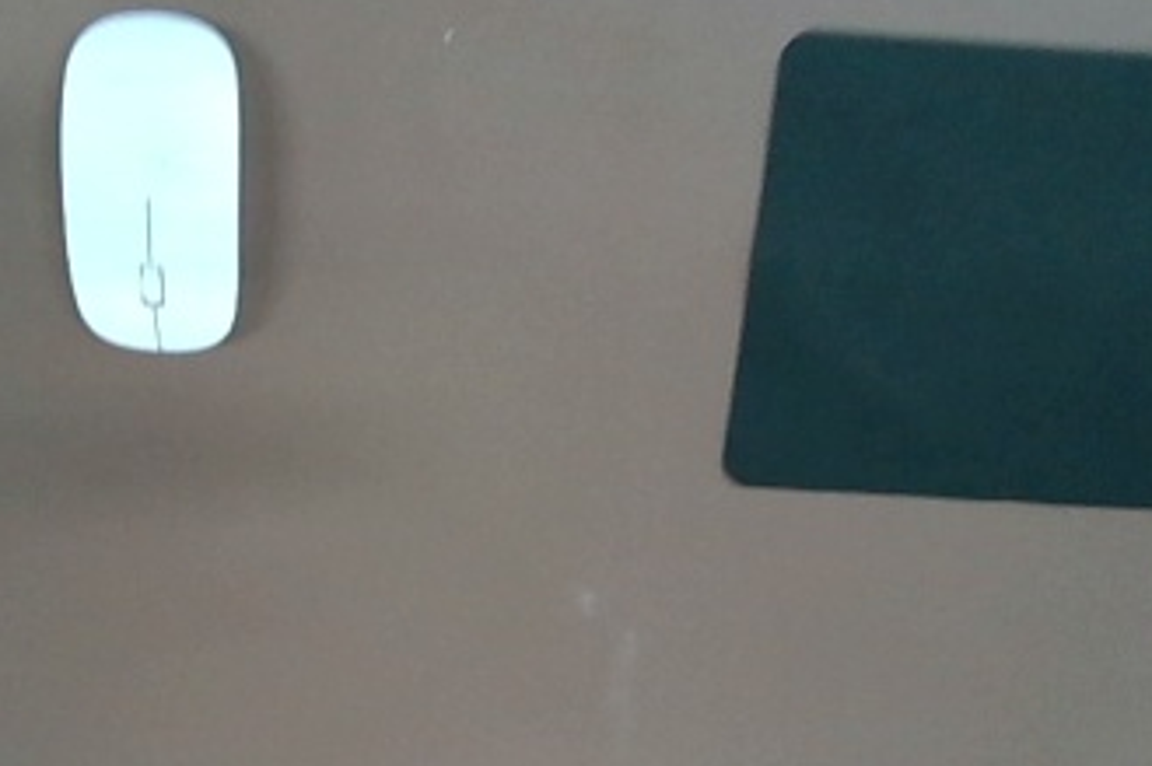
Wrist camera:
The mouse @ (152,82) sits 0.43m from the camera.
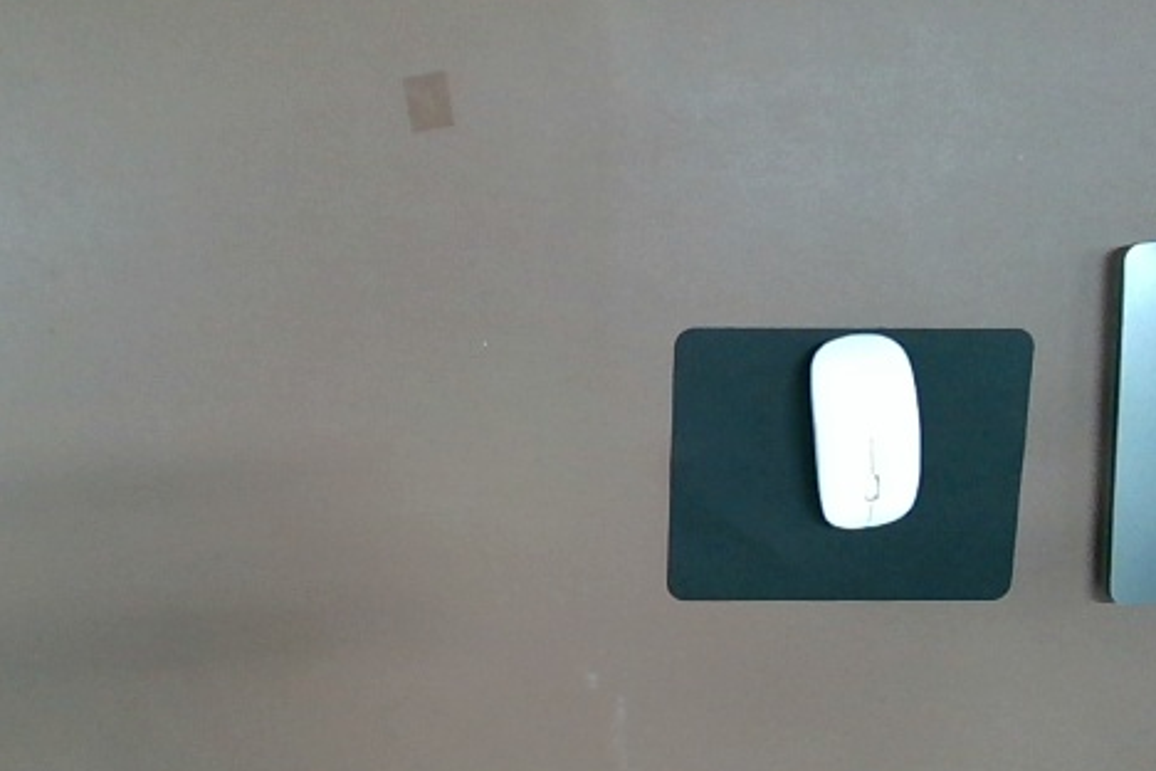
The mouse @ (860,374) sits 0.54m from the camera.
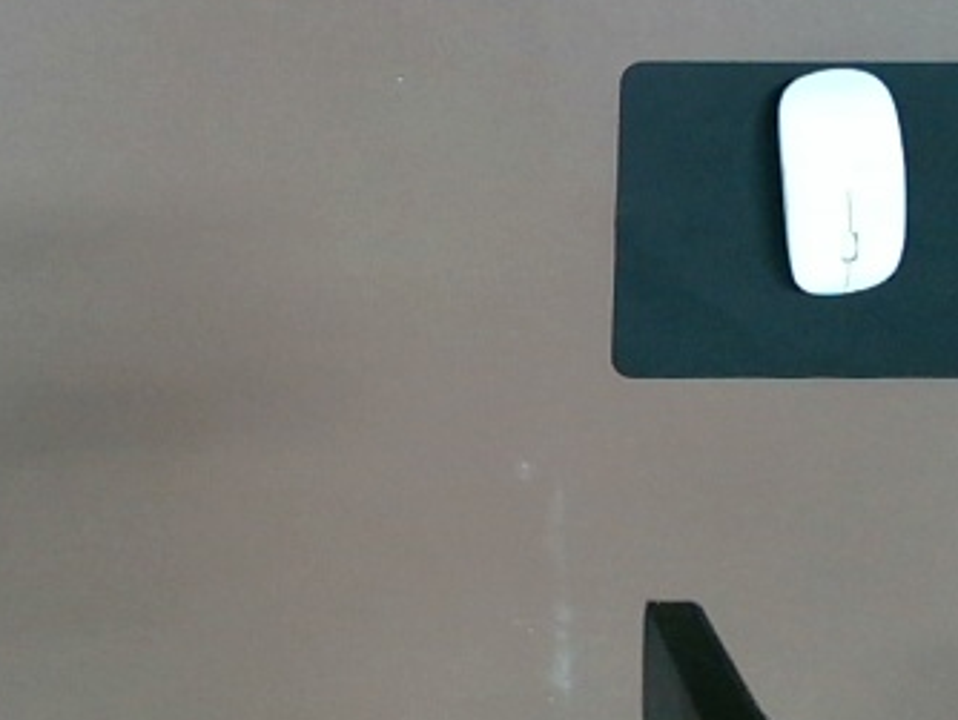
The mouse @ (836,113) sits 0.54m from the camera.
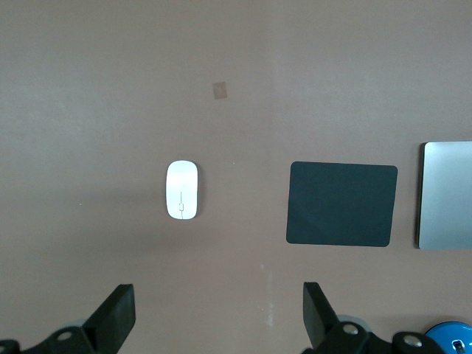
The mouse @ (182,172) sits 0.53m from the camera.
